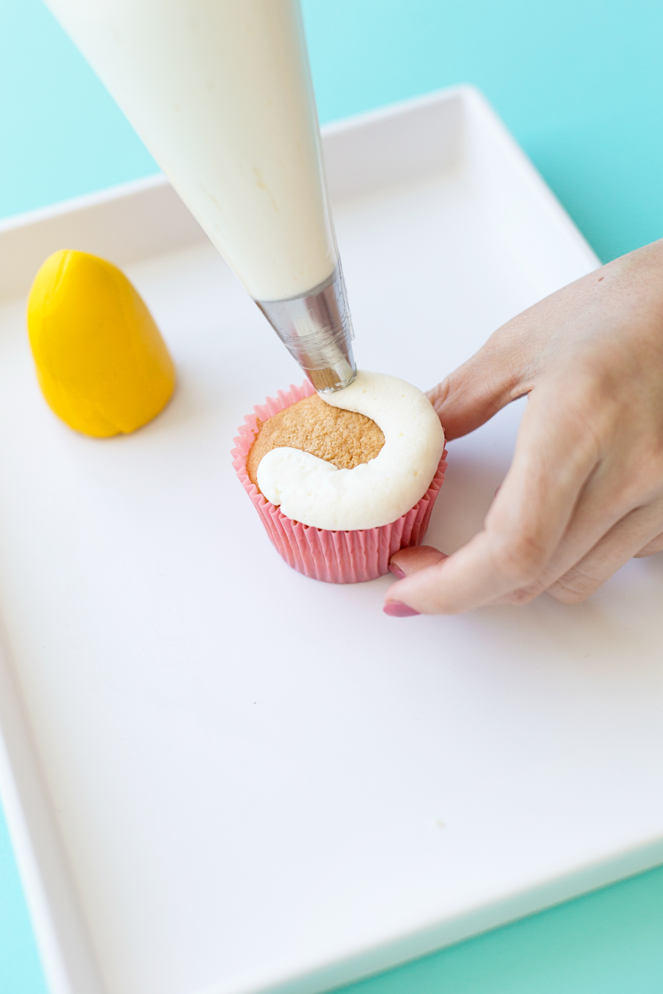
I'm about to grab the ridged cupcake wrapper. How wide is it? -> 66 millimeters
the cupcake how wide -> 67 millimeters
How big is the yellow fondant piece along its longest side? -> 74 millimeters
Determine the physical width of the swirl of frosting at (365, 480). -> 58 millimeters
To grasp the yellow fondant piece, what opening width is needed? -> 48 millimeters
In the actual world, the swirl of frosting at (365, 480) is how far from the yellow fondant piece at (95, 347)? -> 124 millimeters
